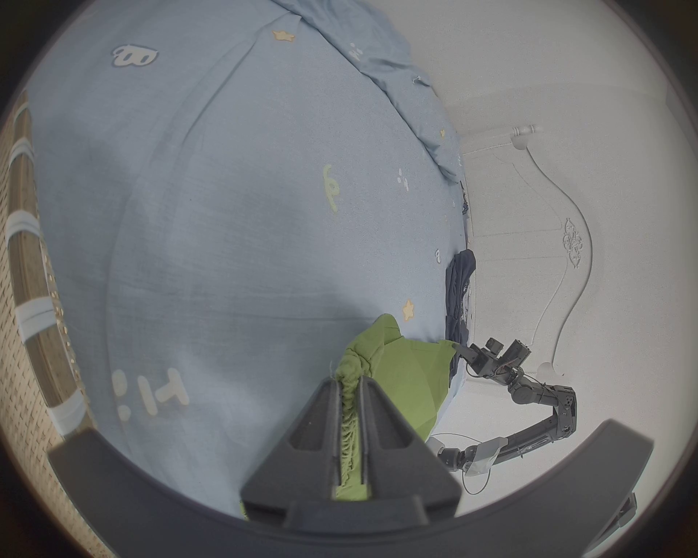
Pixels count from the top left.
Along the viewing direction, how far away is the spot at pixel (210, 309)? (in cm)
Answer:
10.4 centimeters.
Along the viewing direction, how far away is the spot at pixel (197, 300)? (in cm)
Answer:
9.8 centimeters.
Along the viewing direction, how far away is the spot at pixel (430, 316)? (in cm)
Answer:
41.2 centimeters.
